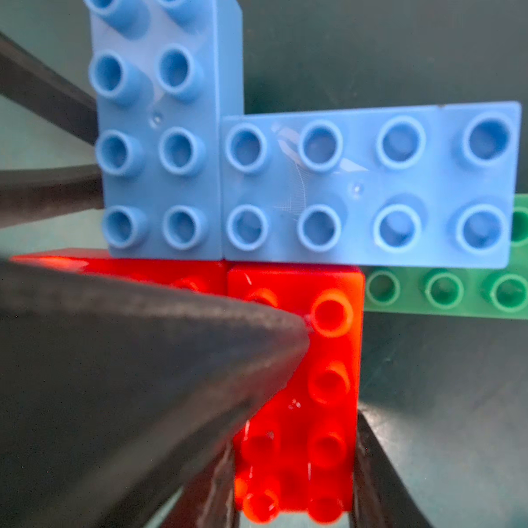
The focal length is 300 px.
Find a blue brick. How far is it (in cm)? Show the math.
Pixel: (392, 185)
Opposite edges: (222, 185), (515, 185)
Apparent size = 515 − 222 = 293 px
Actual size ≈ 6.5 cm
Depth = focal length × actual size ÷ apparent size = 300 × 6.5 ÷ 293 = 6.7 cm
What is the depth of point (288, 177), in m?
0.070
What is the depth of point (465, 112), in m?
0.063
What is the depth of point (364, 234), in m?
0.069
